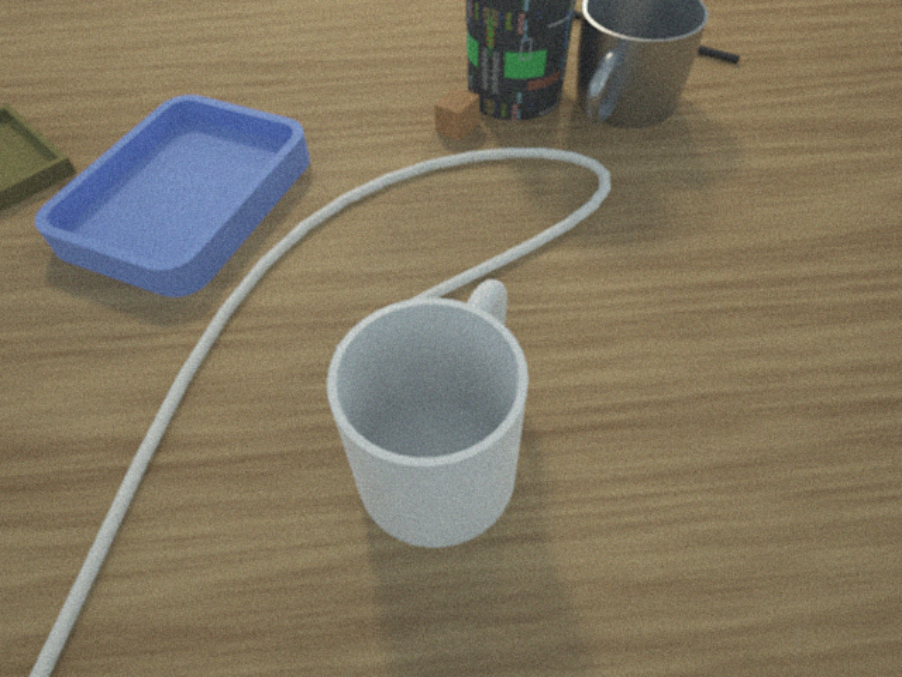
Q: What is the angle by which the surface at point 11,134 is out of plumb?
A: 90°.
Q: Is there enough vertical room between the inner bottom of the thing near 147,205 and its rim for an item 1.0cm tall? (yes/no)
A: Yes.
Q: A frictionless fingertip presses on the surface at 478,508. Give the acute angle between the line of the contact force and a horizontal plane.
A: 0°.
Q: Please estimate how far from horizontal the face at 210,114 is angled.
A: 89°.
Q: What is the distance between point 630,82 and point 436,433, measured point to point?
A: 26.8cm.
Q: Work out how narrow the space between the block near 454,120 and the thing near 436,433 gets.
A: 17.9cm.
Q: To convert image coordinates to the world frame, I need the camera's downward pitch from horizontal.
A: 53°.
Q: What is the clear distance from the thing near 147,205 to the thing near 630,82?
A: 18.0cm.
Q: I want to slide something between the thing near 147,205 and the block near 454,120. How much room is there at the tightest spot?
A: 8.9cm.
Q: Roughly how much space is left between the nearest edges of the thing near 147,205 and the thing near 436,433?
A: 13.9cm.
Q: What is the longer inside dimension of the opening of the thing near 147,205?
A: 13.2cm.
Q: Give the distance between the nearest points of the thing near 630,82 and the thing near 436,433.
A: 17.4cm.
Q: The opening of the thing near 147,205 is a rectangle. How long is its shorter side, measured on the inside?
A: 9.6cm.
